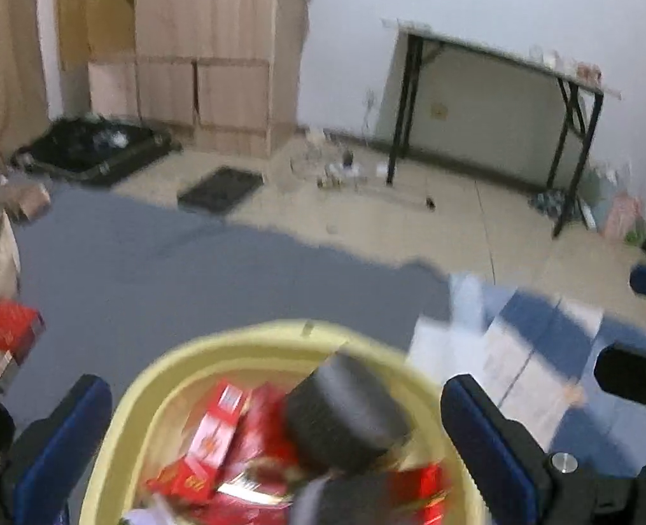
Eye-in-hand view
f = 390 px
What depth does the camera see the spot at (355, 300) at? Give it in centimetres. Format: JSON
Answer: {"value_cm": 41.6}
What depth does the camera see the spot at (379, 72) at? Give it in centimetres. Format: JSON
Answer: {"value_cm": 190.8}
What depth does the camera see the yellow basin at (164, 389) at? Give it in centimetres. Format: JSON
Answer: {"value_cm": 27.0}
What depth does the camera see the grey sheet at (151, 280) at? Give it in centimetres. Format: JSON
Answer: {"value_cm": 38.9}
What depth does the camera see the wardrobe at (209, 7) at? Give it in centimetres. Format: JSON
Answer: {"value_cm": 145.8}
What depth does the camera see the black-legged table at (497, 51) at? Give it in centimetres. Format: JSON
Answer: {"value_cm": 128.7}
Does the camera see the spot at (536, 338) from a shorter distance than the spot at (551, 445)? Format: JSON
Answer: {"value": false}
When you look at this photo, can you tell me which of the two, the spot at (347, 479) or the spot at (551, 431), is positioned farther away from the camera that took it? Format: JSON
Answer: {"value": "spot at (551, 431)"}
